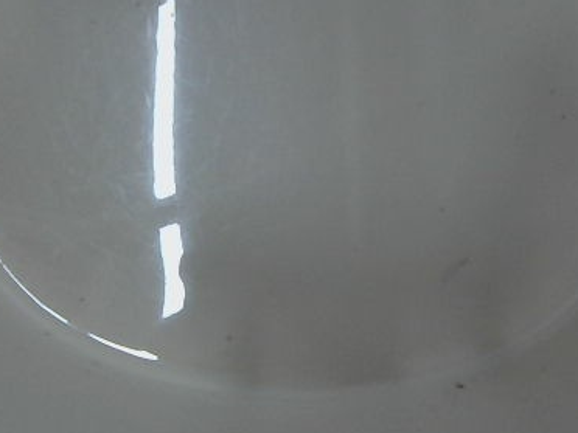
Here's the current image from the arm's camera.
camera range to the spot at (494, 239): 21.0 cm
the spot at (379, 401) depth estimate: 19.4 cm
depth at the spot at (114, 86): 19.9 cm
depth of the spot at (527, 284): 21.0 cm
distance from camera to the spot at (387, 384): 20.0 cm
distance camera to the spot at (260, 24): 20.0 cm
